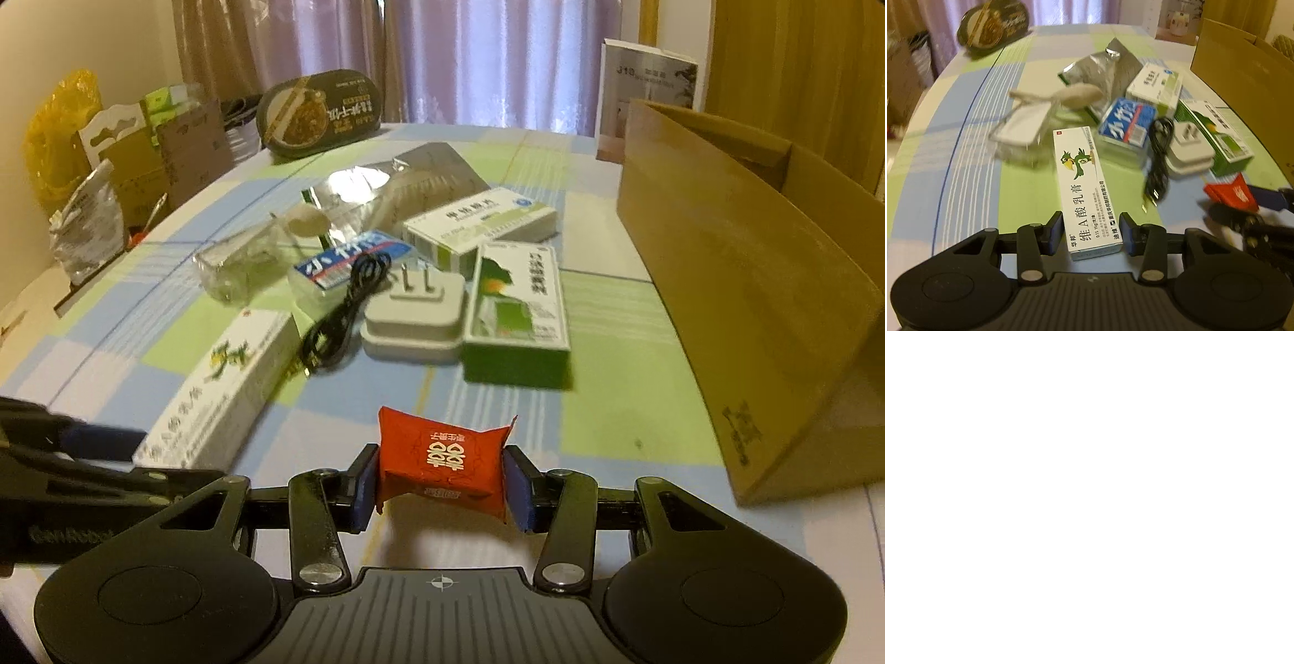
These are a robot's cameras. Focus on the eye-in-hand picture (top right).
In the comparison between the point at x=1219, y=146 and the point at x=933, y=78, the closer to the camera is the point at x=1219, y=146.
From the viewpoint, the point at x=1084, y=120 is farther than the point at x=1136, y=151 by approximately 6.2 centimeters.
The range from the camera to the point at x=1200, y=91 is 32.8 centimeters.
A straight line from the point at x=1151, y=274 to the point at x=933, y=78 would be 167.2 centimeters long.
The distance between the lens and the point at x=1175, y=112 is 26.6 centimeters.
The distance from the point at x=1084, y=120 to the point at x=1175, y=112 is 12.7 centimeters.
